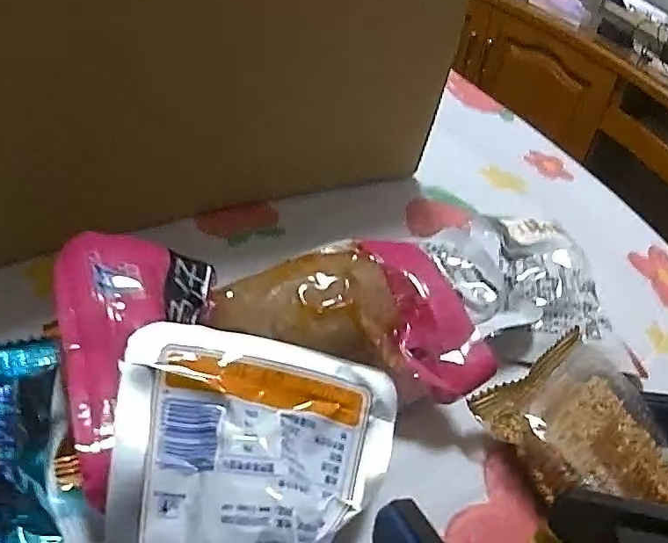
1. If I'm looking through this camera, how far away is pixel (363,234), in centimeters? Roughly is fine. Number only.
21
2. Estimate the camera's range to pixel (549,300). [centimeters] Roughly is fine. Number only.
20
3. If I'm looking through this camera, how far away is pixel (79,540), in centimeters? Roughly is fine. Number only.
10
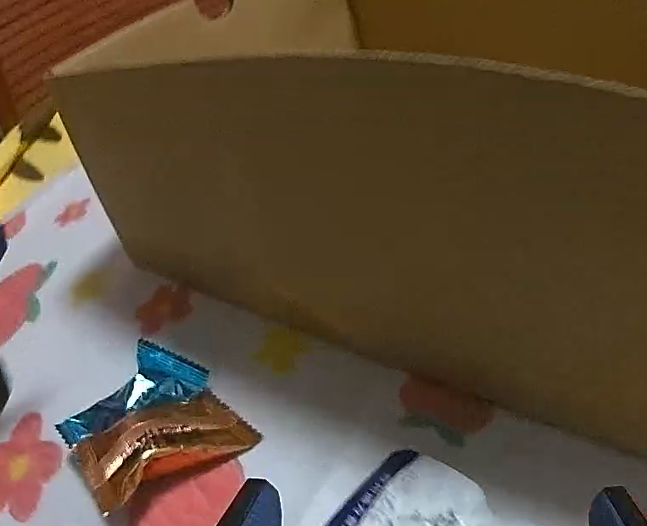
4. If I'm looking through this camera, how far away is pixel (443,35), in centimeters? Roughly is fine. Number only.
30
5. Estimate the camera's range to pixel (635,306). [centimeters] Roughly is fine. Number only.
10
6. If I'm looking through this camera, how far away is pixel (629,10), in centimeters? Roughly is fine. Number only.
22
